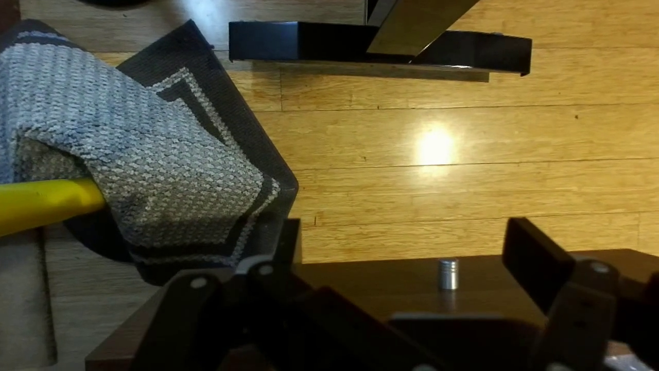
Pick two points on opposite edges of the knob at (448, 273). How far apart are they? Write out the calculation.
Physical size ~ 1.8 cm
Opposite edges: (448, 258), (448, 290)
Size in the image = 290 - 258 = 32 px
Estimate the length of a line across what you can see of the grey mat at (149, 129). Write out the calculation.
Physical size ~ 54.0 cm
Opposite edges: (149, 45), (149, 283)
Size in the image = 283 - 45 = 238 px
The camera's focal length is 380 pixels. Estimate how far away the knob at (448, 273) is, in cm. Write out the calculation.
Depth = focal length * physical size / size in the image = 380 * 1.8 / 32 = 21.4 cm
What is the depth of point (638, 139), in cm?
93.9
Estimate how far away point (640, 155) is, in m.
0.942
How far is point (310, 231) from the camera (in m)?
0.900
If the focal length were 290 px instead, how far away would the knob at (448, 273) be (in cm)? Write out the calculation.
Depth = focal length * physical size / size in the image = 290 * 1.8 / 32 = 16.3 cm
